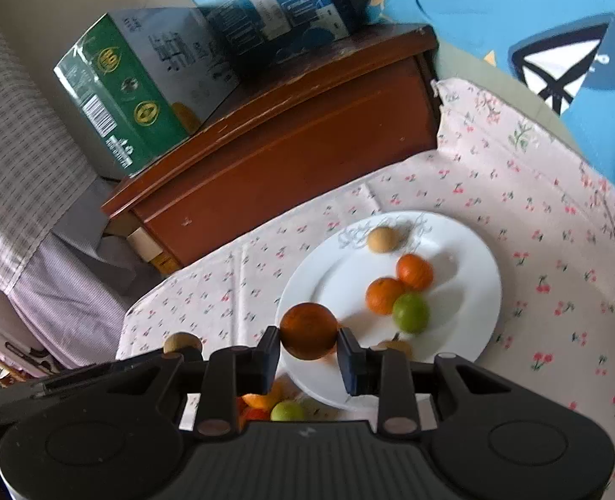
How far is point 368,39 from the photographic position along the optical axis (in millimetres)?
334

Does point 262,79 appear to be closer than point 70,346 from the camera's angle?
Yes

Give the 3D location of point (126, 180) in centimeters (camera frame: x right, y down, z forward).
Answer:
(-26.6, -10.4, 40.2)

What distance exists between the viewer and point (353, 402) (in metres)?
0.208

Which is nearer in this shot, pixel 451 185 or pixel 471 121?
pixel 471 121

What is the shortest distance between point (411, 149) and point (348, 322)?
0.257m

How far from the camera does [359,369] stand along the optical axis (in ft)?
0.312

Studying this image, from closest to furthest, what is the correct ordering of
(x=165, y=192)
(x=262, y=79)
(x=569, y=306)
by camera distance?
1. (x=569, y=306)
2. (x=165, y=192)
3. (x=262, y=79)

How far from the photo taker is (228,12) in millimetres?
449

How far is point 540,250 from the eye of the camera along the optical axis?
22.6 centimetres

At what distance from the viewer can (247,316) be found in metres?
0.344

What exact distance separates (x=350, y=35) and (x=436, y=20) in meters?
0.206

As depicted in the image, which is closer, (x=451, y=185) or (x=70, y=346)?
(x=451, y=185)

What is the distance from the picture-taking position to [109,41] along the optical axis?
247 millimetres

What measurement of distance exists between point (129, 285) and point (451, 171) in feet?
2.099

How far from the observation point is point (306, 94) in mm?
324

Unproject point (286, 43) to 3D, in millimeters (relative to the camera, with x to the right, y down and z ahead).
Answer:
(-37, -373, 480)

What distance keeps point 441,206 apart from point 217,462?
1.092 feet

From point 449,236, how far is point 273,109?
23.1cm

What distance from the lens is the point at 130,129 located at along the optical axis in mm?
324

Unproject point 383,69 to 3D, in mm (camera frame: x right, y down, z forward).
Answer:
(90, -215, 323)

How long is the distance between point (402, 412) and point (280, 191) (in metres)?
0.382

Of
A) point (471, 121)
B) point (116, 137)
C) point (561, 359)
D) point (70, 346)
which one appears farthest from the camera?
point (70, 346)
